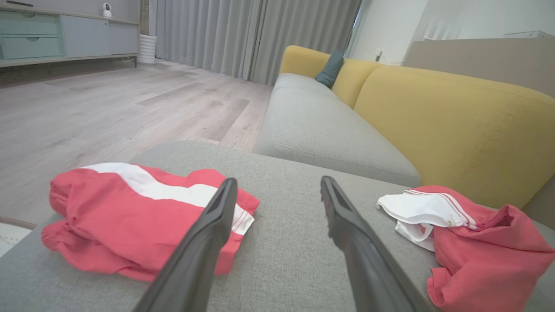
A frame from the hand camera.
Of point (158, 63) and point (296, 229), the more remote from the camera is point (158, 63).
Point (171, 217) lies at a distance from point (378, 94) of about 1.37m.
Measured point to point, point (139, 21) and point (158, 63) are 0.56m apart.
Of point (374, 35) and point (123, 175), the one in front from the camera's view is point (123, 175).
